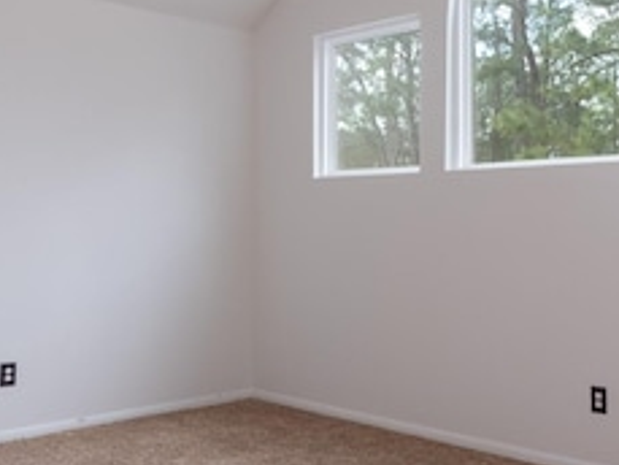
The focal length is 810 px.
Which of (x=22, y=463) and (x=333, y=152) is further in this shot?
(x=333, y=152)

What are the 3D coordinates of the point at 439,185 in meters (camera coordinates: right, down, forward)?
(0.66, -0.24, 3.98)

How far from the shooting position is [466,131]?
3.95 m

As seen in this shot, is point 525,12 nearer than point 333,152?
Yes

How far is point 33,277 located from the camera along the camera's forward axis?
4363 mm

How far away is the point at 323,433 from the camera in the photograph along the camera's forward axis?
4.18 m

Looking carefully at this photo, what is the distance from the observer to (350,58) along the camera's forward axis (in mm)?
4684

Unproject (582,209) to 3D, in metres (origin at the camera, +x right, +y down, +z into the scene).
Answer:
(1.18, -0.10, 3.34)

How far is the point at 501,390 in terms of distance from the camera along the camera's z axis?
3682mm

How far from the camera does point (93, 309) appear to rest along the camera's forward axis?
179 inches

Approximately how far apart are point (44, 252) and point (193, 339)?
1015mm

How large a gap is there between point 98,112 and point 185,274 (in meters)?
1.04

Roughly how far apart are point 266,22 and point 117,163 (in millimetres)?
1279

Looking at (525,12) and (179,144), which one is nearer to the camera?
(525,12)

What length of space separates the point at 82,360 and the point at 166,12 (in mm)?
2012

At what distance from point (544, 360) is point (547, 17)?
1588 mm

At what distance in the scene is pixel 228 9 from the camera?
4.92 metres

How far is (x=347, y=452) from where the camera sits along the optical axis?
3.80 meters

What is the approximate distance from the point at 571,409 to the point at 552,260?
656mm

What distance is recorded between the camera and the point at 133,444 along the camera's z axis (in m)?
4.06

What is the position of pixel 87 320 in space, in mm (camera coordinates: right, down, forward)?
(-1162, 477, 4537)
